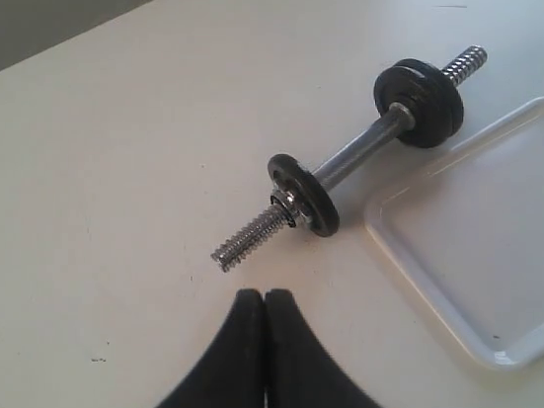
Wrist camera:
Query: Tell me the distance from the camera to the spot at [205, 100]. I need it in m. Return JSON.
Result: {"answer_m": 0.594}
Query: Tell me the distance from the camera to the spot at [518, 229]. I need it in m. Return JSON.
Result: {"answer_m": 0.464}
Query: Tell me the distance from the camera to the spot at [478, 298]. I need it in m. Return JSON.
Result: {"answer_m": 0.435}
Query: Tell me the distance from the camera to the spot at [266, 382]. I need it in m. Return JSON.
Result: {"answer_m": 0.096}
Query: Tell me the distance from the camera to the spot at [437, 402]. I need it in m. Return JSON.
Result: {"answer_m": 0.398}
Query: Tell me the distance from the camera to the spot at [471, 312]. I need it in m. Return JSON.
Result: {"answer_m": 0.429}
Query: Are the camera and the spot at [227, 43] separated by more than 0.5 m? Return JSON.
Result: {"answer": true}
